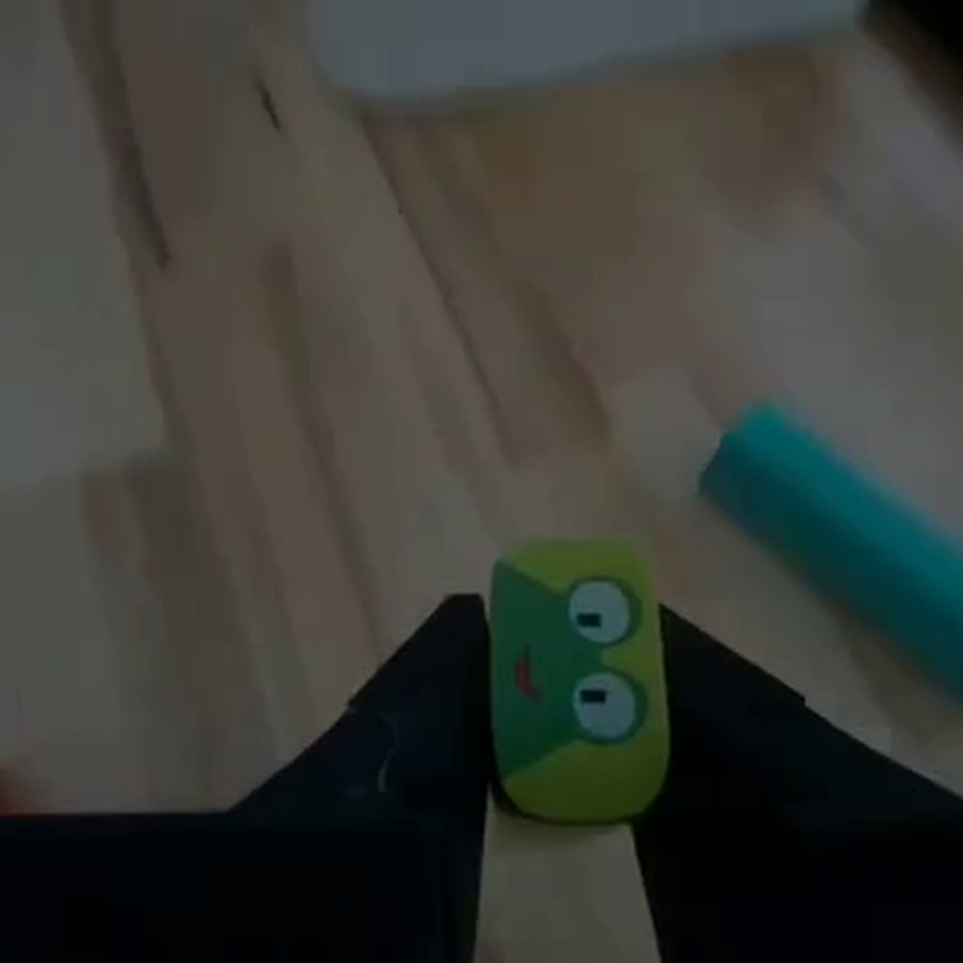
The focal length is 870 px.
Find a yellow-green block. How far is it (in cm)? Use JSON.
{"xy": [576, 643], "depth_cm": 7.8}
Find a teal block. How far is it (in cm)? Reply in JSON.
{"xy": [892, 560], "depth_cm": 16.4}
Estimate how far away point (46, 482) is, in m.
0.19
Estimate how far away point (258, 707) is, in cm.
16.8
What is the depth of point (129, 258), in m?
0.22
